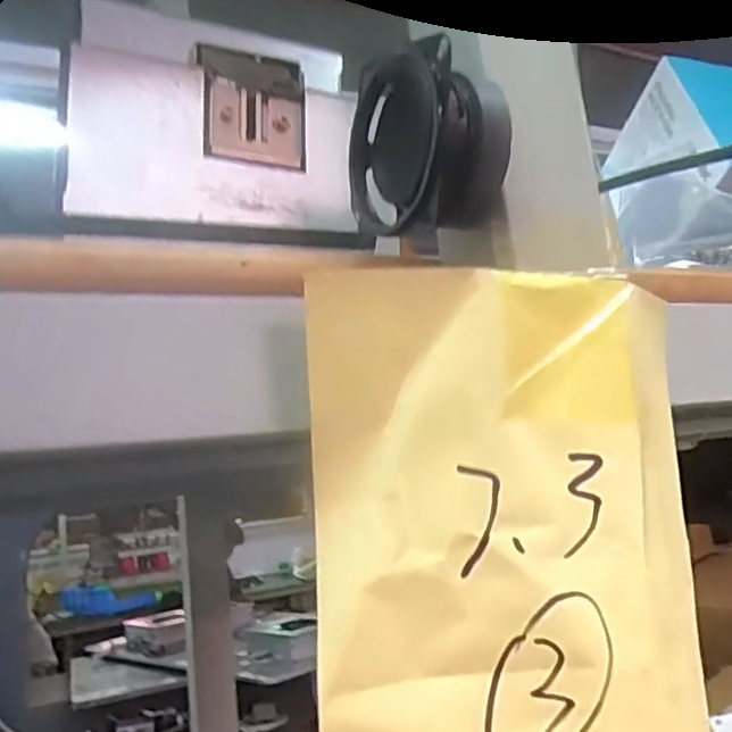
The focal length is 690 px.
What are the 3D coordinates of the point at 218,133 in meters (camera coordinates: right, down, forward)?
(-0.053, -0.084, 0.252)

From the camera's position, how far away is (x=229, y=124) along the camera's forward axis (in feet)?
0.835

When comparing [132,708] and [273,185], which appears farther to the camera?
[132,708]

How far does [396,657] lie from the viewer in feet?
0.550

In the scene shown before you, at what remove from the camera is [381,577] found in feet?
0.556

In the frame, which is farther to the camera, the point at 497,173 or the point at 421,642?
the point at 497,173

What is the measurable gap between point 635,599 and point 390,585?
64mm

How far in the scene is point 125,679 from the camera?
2166 millimetres

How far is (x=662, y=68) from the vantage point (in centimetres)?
57.5

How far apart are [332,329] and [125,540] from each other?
207.2cm

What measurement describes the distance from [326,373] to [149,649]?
92.99 inches

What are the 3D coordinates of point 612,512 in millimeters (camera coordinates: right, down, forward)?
(65, 39, 183)

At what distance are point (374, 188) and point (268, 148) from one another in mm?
63

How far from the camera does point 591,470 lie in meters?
0.185

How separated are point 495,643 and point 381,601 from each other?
3.0cm

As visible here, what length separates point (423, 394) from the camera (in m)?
0.180

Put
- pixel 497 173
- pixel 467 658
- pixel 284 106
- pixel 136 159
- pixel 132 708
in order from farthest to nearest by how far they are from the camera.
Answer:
pixel 132 708, pixel 284 106, pixel 136 159, pixel 497 173, pixel 467 658

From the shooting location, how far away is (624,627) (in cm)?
17.6

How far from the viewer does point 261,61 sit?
28.9cm

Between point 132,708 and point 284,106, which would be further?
point 132,708

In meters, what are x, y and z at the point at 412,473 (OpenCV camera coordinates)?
(0.012, 0.027, 0.177)

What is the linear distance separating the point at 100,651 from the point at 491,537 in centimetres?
224.8

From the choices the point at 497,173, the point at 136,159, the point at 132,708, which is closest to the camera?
the point at 497,173
